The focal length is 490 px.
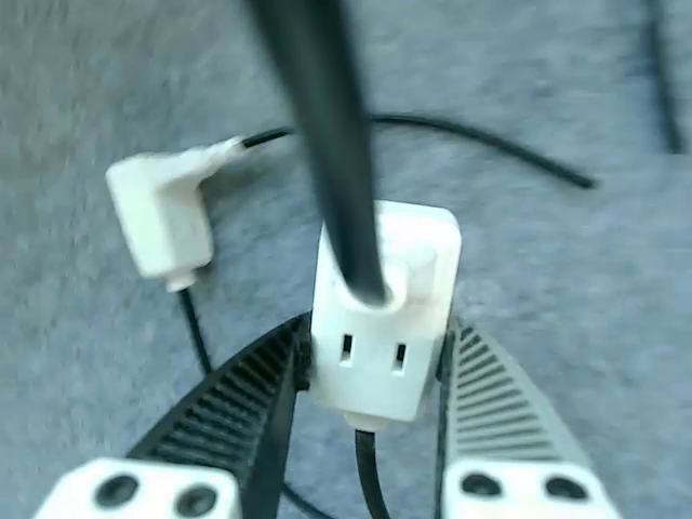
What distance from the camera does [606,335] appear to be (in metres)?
0.162

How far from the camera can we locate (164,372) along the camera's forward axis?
0.246 metres

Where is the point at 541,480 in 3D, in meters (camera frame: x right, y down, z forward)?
(0.030, 0.033, 0.074)

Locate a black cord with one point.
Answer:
(325,142)

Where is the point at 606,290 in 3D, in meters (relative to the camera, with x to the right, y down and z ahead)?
(0.085, 0.009, 0.159)

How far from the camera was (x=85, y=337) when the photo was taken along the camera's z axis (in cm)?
26.5

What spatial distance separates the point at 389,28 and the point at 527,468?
5.92 inches

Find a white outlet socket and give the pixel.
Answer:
[381,314]

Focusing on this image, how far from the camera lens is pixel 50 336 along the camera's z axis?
0.278 meters

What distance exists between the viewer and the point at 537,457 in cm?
8.0

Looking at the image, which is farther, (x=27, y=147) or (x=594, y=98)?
(x=27, y=147)

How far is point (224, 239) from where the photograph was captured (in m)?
0.218

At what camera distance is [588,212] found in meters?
0.157

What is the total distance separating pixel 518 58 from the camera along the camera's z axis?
0.158 m

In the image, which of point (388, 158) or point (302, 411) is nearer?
point (388, 158)

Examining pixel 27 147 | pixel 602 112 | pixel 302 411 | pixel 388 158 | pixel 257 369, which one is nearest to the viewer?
pixel 257 369

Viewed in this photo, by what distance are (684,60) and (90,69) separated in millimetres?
242

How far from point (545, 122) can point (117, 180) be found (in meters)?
0.163

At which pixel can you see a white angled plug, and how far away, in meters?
(163, 222), 0.195 meters
